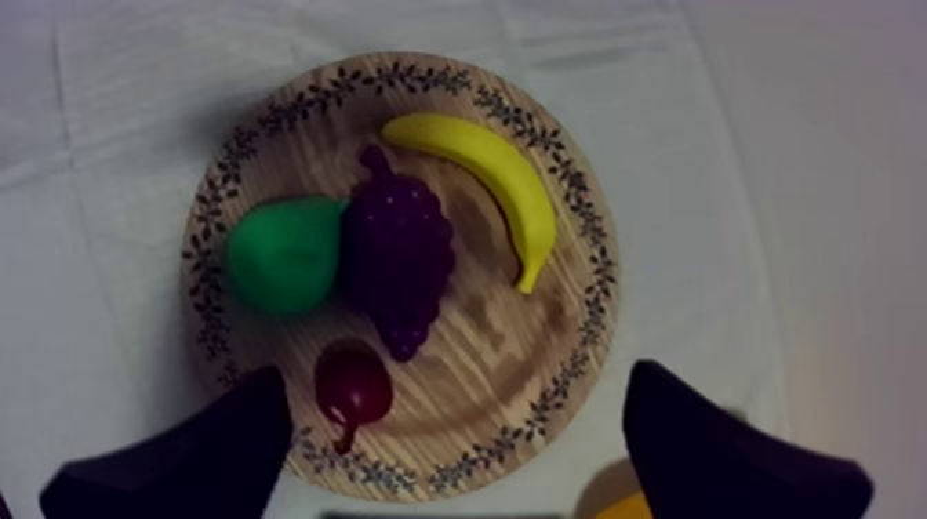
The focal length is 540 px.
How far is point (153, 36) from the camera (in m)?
0.29
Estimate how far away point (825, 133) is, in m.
0.40
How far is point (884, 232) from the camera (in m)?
0.37
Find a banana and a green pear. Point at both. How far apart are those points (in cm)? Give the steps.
Banana: pixel (436, 134), depth ≈ 33.2 cm
Green pear: pixel (282, 249), depth ≈ 27.2 cm
Difference across the image ≈ 10.7 cm
Depth difference = 33.2 - 27.2 = 6.0 cm
Total distance = sqrt(difference across the image^2 + depth difference^2) = sqrt(10.7^2 + 6.0^2) = 12.3 cm
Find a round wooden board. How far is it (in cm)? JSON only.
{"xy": [497, 378], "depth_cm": 36.7}
